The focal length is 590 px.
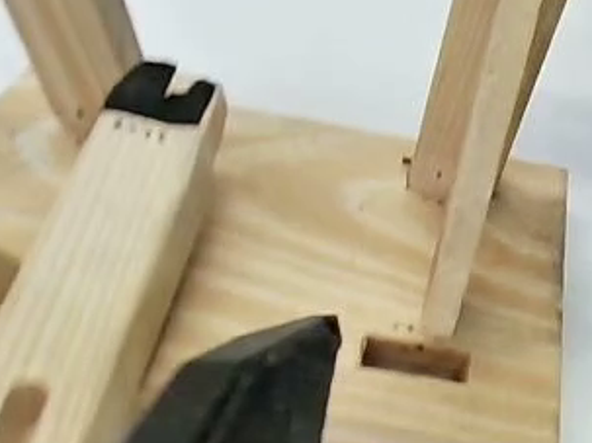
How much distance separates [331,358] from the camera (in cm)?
9.7

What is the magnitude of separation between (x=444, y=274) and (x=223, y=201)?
10.2cm

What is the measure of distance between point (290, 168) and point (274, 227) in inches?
1.26

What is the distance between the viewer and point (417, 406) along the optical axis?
0.599ft

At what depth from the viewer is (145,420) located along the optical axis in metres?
0.068

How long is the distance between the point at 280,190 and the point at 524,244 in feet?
0.327

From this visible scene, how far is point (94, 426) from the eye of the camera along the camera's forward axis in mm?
170

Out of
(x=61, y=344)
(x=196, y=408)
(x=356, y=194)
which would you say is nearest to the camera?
(x=196, y=408)

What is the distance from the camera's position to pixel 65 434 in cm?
16.7

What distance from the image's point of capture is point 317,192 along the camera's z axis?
0.246m

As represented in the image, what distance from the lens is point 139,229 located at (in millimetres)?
204

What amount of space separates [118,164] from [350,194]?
0.264 ft

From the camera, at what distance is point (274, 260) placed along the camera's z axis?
22.3 cm

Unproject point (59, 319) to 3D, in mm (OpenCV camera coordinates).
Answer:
(-63, 28, 187)

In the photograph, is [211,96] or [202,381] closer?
[202,381]

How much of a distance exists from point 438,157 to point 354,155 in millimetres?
44

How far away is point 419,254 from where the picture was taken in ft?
0.719

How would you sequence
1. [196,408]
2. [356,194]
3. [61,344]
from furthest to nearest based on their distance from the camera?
[356,194] → [61,344] → [196,408]

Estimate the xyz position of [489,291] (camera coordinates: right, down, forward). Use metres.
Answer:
(0.070, 0.025, 0.209)

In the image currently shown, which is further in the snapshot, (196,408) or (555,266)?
(555,266)

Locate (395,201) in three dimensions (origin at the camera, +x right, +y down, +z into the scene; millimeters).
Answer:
(39, -9, 239)

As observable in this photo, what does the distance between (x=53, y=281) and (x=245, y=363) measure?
13.5 cm
